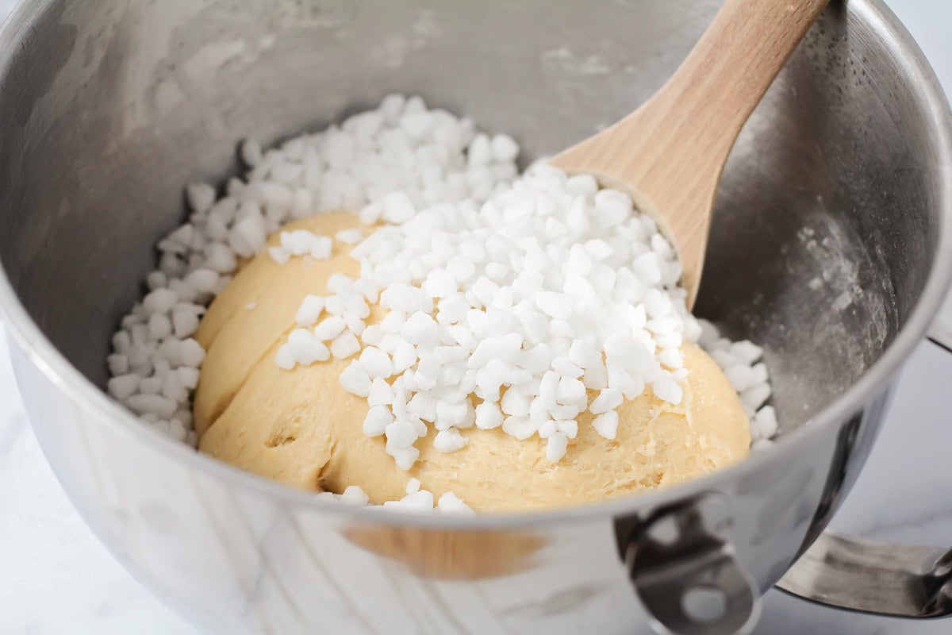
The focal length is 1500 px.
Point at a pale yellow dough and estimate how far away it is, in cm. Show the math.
Position in the image: (484, 467)
Edges: (201, 368), (738, 459)
Span in pixels = √((738 - 201)² + (459 - 368)²) = 545 px
Physical span ≈ 12.8 cm
Distance = focal length · physical span / span in pixels = 1500 · 12.8 / 545 = 35.2 cm
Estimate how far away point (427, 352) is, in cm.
34.6
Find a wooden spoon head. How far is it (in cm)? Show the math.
Position in the image: (657, 203)
Edges: (579, 144), (706, 243)
Span in pixels = √((706 - 579)² + (243 - 144)²) = 161 px
Physical span ≈ 4.2 cm
Distance = focal length · physical span / span in pixels = 1500 · 4.2 / 161 = 39.1 cm
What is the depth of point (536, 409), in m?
0.341
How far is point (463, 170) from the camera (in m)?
0.430
